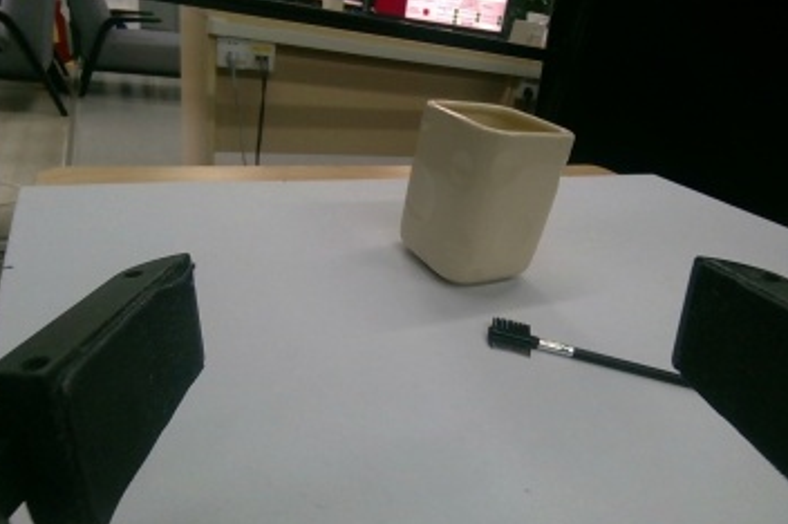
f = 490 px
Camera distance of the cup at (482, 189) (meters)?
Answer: 0.294m
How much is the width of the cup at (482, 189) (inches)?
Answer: 3.8in
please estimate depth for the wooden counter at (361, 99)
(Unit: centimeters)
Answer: 175.0cm
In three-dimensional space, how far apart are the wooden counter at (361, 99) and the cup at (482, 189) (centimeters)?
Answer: 156.6cm
